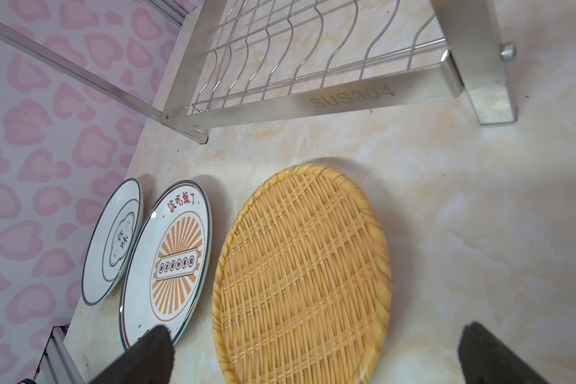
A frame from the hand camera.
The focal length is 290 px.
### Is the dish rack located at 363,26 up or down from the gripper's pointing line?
For pointing at the dish rack located at 363,26, the required vertical shift in gripper coordinates is up.

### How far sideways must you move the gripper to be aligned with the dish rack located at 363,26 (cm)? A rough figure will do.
It comes to 5 centimetres to the right.

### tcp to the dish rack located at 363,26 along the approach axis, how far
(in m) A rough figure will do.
0.27 metres ahead.

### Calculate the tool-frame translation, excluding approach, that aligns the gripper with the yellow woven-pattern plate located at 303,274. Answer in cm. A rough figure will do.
Move 1 centimetre to the left and 8 centimetres down.

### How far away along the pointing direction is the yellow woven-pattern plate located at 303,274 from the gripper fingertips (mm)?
I'd say 114 millimetres.

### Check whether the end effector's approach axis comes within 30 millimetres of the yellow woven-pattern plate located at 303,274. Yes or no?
no

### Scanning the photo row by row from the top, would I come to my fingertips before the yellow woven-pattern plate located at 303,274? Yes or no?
No.

